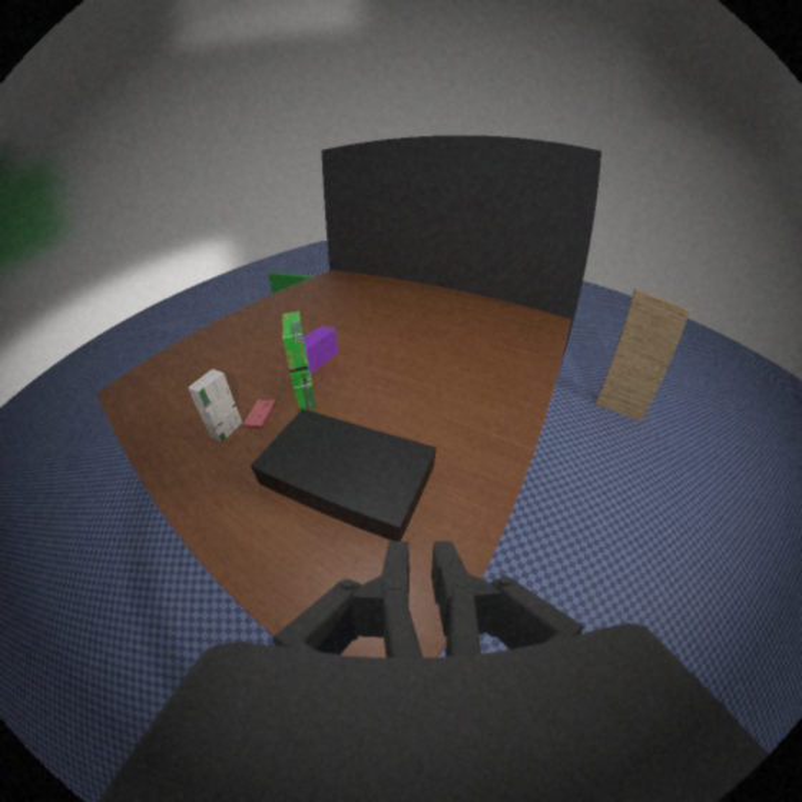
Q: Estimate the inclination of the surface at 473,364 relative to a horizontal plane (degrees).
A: 0 degrees
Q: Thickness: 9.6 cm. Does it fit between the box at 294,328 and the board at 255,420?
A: no
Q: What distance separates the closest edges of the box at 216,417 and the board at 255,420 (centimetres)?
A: 1.1 cm
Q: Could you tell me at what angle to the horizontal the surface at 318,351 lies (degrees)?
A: 89 degrees
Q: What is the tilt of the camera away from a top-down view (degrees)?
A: 52 degrees
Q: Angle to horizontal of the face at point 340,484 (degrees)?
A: 0 degrees
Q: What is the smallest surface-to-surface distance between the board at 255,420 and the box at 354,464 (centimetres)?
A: 7.5 cm
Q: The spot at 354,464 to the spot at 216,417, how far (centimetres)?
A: 26.4 cm
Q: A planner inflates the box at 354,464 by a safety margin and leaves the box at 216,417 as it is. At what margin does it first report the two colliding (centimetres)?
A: 12.6 cm
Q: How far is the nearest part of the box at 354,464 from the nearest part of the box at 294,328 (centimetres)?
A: 5.0 cm
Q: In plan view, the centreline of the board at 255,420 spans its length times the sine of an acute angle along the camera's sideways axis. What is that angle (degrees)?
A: 4 degrees
